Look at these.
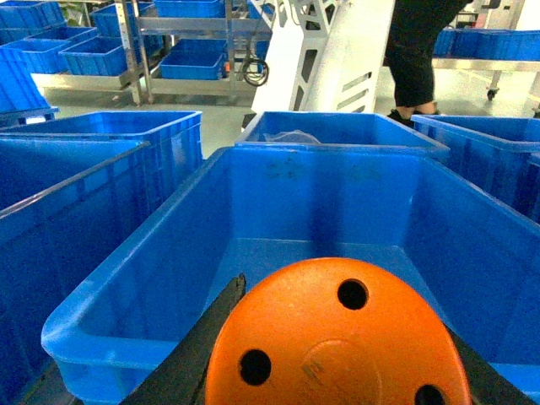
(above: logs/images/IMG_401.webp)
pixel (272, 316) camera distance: 6 cm.
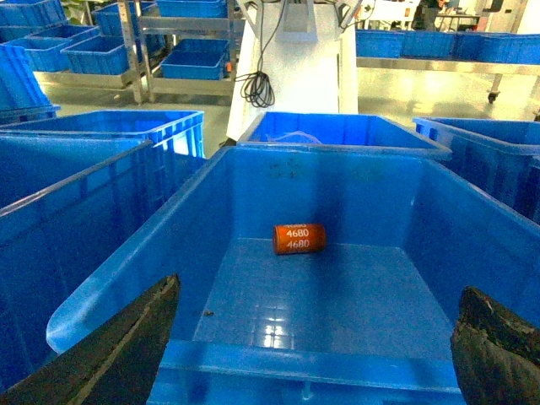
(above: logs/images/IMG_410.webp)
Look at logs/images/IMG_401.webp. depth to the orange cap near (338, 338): 6 cm.
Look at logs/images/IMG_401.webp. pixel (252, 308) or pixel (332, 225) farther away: Pixel (332, 225).
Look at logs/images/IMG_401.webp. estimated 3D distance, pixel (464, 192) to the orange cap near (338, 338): 39 cm.
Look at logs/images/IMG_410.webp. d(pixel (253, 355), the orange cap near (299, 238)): 39 cm.
